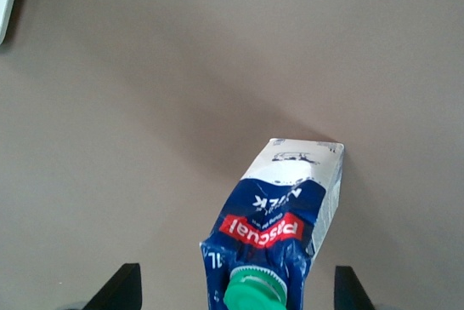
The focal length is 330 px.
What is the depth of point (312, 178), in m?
0.226
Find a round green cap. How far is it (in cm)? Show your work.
Location: (254, 298)
Endpoints: (223, 300), (285, 300)
Apparent size = 285 - 223 = 62 px
Actual size ~ 3.1 cm
Depth = focal length * actual size / apparent size = 330 * 3.1 / 62 = 16.5 cm
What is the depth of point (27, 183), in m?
0.462
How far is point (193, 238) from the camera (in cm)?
41.2
